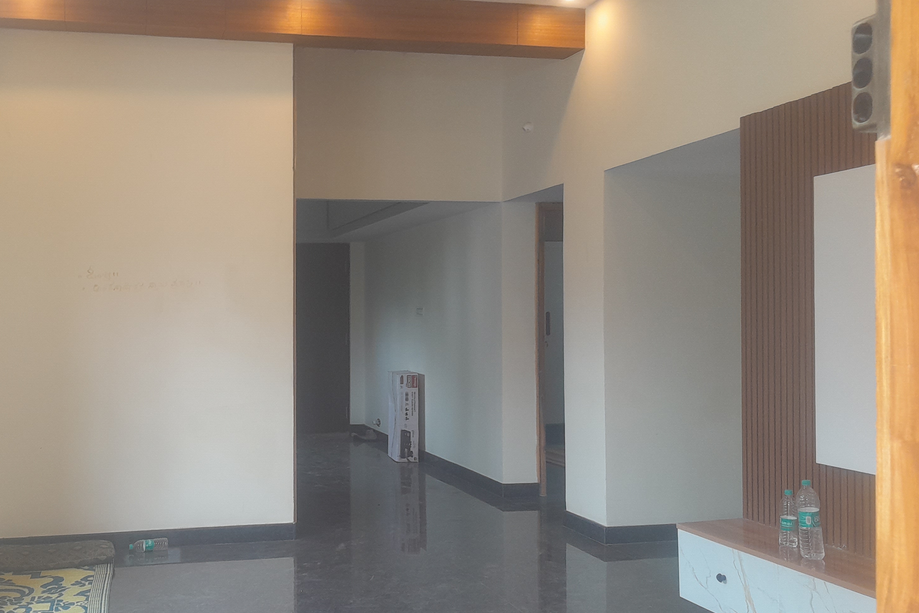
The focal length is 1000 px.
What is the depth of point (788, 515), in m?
3.732
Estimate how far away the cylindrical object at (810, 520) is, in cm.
359.5
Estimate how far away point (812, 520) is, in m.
3.556
